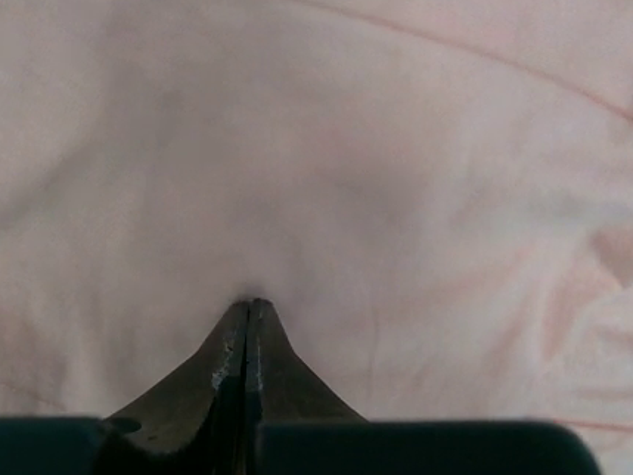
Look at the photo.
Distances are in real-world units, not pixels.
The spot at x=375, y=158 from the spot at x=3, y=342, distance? 10.4 centimeters
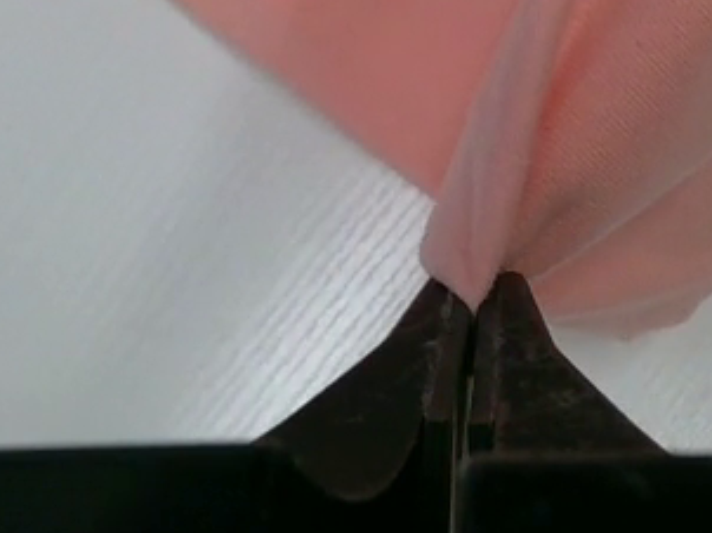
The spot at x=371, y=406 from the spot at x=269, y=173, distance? 23.0 centimeters
